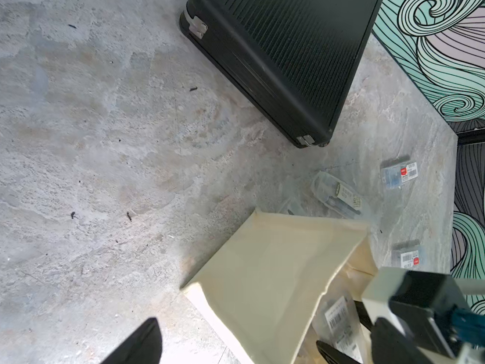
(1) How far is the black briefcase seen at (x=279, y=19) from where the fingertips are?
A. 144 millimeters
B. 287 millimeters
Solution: B. 287 millimeters
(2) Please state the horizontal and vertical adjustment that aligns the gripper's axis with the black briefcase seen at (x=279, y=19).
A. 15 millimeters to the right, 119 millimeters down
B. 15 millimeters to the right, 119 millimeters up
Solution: B. 15 millimeters to the right, 119 millimeters up
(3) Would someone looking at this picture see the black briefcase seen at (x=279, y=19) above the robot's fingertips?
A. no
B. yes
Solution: B. yes
